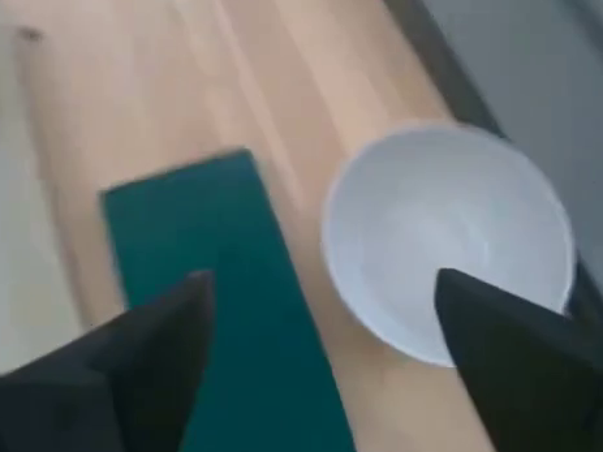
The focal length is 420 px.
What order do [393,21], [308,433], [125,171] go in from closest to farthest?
1. [308,433]
2. [125,171]
3. [393,21]

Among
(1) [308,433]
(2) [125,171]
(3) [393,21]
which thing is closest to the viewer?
(1) [308,433]

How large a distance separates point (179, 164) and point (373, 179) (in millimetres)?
150

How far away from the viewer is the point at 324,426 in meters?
0.275

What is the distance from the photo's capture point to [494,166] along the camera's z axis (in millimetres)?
291

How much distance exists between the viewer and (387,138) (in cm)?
27.5

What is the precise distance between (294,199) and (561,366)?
271 millimetres

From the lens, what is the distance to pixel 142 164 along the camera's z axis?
1.066 ft

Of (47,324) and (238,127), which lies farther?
(238,127)

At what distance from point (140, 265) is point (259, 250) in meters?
0.087

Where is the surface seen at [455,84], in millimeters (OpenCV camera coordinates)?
(133, -123, 371)

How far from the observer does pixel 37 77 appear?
340 millimetres

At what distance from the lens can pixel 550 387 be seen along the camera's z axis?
6.9 cm

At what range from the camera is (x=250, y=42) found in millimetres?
374

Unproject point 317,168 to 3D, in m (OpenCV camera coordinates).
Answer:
(0.012, -0.046, 0.341)

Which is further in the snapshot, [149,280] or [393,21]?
[393,21]

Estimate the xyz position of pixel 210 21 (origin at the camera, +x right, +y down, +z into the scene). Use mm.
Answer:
(-83, -186, 377)

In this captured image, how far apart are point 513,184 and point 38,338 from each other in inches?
13.25

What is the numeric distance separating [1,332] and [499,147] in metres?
0.356

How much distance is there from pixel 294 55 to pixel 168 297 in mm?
334

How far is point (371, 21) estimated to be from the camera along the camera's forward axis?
1.299 feet

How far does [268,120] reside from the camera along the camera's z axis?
1.152 ft

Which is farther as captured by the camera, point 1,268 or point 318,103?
point 318,103
